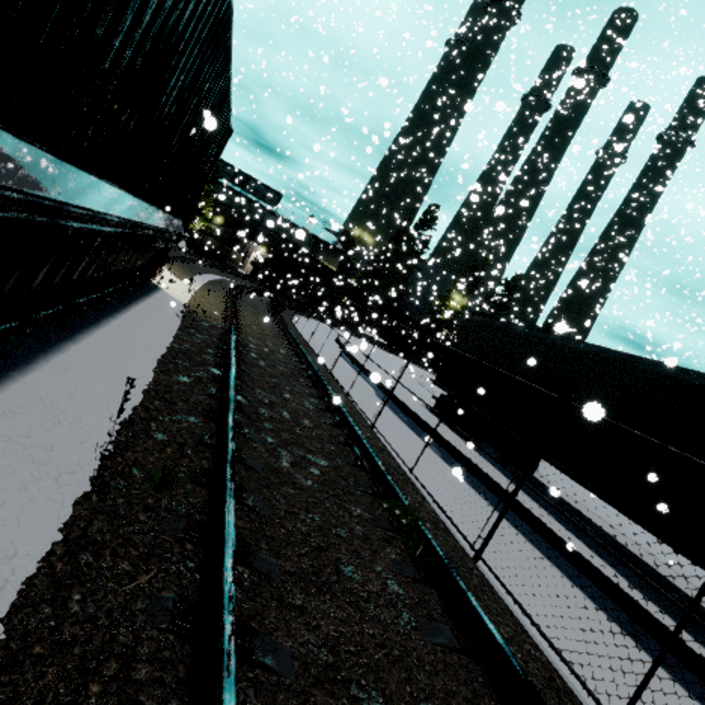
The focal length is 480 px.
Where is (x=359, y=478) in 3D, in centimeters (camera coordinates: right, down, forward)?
(5, 151, 597)

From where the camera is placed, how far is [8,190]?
6.70ft

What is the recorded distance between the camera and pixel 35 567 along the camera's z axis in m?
2.23

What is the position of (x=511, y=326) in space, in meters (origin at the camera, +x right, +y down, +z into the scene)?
(4.71, -0.84, 15.13)

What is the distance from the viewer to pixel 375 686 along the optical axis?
2.79m

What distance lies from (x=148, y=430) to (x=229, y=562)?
6.35 feet

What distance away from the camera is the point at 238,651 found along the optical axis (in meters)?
2.36

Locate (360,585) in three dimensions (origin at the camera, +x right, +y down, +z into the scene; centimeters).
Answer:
(4, 170, 369)

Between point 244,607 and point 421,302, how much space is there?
68859 mm

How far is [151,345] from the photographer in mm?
6578

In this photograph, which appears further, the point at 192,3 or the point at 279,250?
the point at 279,250

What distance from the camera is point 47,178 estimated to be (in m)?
2.51

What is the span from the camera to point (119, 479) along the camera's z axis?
3226 mm

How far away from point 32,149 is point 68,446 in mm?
1955

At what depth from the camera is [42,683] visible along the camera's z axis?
1.77 metres

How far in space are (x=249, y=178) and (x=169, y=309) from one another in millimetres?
51211

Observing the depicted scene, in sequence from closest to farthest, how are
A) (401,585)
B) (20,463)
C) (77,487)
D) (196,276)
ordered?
1. (20,463)
2. (77,487)
3. (401,585)
4. (196,276)

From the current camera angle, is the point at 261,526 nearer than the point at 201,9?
Yes

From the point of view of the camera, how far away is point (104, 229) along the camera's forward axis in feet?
12.5

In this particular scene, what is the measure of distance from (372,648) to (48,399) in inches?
112

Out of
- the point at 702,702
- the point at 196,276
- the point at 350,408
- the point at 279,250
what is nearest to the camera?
the point at 702,702

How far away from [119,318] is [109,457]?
14.8 feet

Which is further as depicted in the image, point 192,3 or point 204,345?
point 204,345
